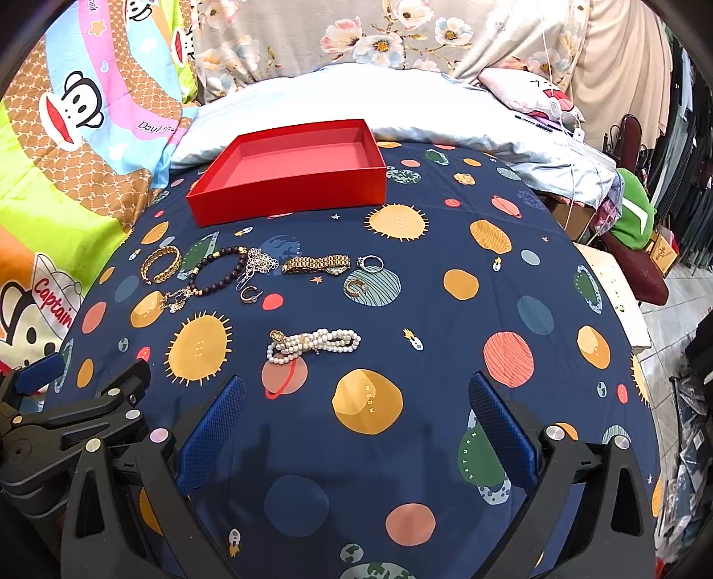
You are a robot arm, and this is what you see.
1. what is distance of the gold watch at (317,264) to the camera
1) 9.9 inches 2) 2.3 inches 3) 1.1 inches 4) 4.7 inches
1
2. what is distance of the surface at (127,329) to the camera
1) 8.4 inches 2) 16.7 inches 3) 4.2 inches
1
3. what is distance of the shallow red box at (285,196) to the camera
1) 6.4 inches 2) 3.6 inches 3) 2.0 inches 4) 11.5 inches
4
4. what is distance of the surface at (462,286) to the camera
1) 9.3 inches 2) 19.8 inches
1
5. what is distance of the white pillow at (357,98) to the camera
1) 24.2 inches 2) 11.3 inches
1
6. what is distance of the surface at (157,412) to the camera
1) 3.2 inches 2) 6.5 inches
2
